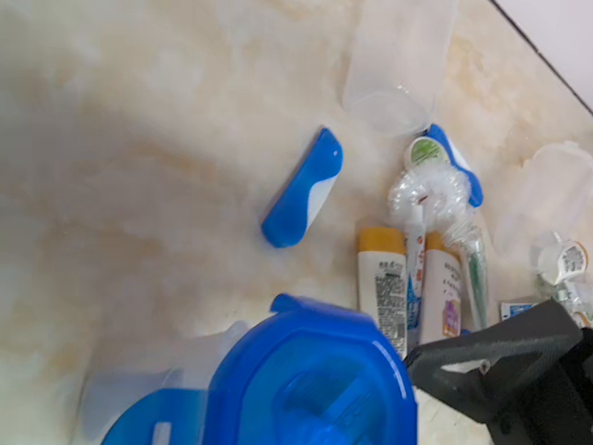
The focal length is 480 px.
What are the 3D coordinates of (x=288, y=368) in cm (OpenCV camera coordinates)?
(-0.1, 4.0, 14.2)

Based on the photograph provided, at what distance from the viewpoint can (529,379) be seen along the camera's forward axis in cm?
20.4

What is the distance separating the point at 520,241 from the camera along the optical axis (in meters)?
0.507

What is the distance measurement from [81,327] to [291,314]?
0.472 ft

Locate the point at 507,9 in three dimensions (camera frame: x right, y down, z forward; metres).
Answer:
(0.304, -0.285, 0.653)

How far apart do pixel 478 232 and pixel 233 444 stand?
1.108ft

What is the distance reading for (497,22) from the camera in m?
0.594

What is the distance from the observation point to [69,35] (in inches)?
10.59

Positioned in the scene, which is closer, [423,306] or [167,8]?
[167,8]

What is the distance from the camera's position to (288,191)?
32.8 cm

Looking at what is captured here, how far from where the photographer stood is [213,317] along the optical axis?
28.7 centimetres

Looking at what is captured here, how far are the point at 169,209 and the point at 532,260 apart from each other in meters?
0.417

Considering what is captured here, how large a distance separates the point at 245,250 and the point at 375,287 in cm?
10.0

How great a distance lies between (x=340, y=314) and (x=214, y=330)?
148 mm

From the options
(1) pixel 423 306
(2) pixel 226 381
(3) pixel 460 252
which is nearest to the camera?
(2) pixel 226 381

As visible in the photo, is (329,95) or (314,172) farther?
(329,95)

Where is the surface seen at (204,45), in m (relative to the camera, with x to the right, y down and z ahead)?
(-0.057, -0.106, 0.317)

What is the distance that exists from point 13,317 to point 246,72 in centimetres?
19.3

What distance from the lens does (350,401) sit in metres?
0.153

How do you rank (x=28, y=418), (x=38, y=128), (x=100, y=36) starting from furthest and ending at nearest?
(x=100, y=36) > (x=38, y=128) > (x=28, y=418)

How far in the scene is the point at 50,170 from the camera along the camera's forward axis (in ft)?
0.825

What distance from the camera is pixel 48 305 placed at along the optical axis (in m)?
0.240

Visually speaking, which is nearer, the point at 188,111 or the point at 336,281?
the point at 188,111
